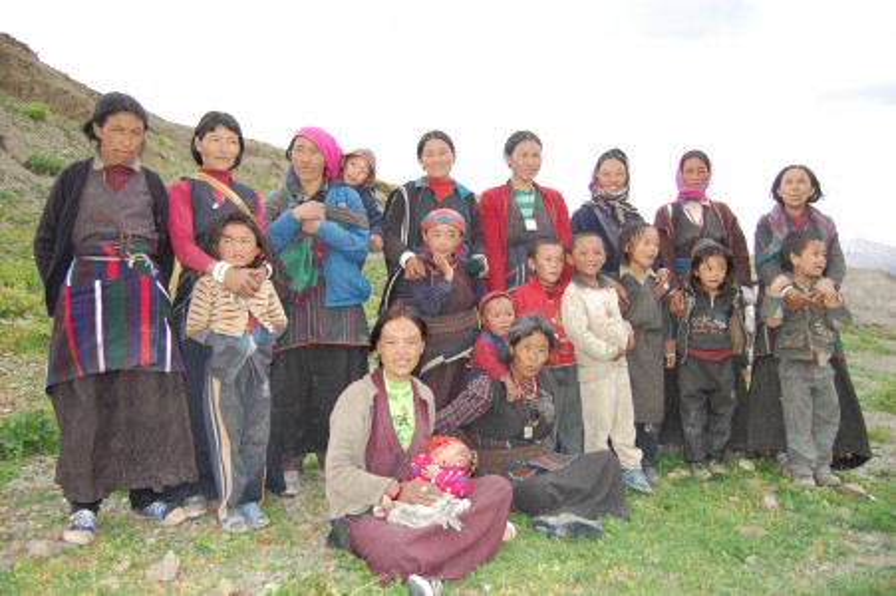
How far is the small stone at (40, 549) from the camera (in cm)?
440.2
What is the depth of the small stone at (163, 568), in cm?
413.7
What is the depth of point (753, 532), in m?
5.057
